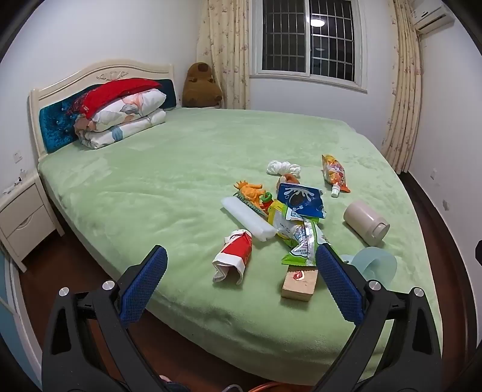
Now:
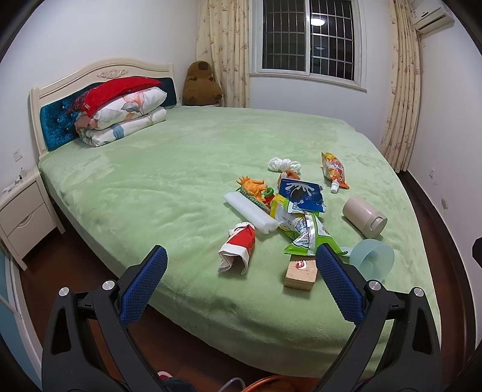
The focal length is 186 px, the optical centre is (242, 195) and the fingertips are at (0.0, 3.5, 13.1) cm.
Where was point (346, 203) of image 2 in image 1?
[348, 208]
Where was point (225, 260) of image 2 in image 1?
[220, 270]
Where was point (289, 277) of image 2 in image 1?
[286, 289]
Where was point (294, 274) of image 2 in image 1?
[291, 285]
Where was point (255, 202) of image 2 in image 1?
[253, 207]
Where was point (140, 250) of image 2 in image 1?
[134, 256]
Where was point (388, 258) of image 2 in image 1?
[391, 267]
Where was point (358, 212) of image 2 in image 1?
[360, 217]
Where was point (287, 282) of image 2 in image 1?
[285, 293]
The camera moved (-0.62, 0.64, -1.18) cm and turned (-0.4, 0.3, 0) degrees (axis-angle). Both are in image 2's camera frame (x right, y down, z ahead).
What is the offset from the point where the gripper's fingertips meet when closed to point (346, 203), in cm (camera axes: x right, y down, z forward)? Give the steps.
Match in image 1: (348, 208)
Lens distortion: too large to triangulate
Depth ≈ 28.7 cm
Right of the camera ≈ 18.3 cm
Down from the camera ≈ 1.4 cm
Offset = (right, down, depth) − fingertips = (18.3, 1.4, 28.7) − (0.0, 3.5, 13.1) = (18.3, -2.1, 15.6) cm
Is that point where the fingertips would close? no
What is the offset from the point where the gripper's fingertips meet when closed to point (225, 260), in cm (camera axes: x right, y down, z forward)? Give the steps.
Match in image 1: (220, 270)
Lens distortion: small
Without the rotation = (220, 270) rotated by (0.4, -0.3, 0) degrees = (219, 269)
Parallax in y = 269 − 260 = 9 px, too small to triangulate
Depth ≈ 20.5 cm
Right of the camera ≈ -1.9 cm
Down from the camera ≈ 7.5 cm
Offset = (right, down, depth) − fingertips = (-1.9, 7.5, 20.5) − (0.0, 3.5, 13.1) = (-1.9, 4.0, 7.4) cm
Is that point where the fingertips would close? no
